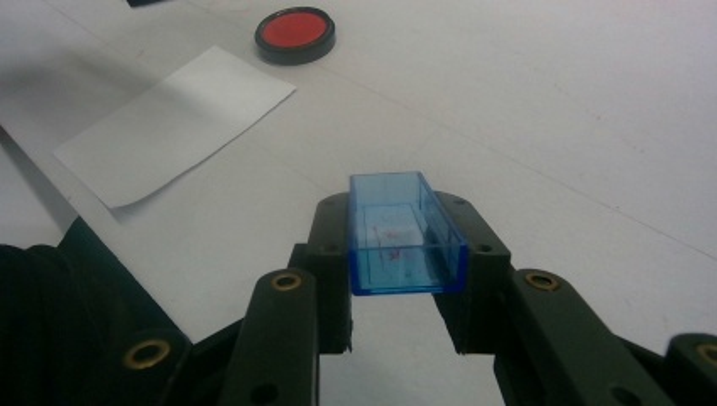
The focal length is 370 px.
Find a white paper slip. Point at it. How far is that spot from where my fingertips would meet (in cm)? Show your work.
Where the fingertips would meet: pixel (386, 223), depth ≈ 11.2 cm
White paper slip: pixel (193, 114), depth ≈ 27.4 cm
Ahead = object depth - fingertip depth = 27.4 - 11.2 = 16.2 cm
Right of the fingertips ≈ -13.2 cm
Down from the fingertips ≈ -7.3 cm
Total distance = √(ahead² + right² + down²) = √(16.2² + (-13.2)² + (-7.3)²) = 22.1 cm
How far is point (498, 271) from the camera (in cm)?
7.4
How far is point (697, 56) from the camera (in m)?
0.282
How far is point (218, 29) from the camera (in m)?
0.343
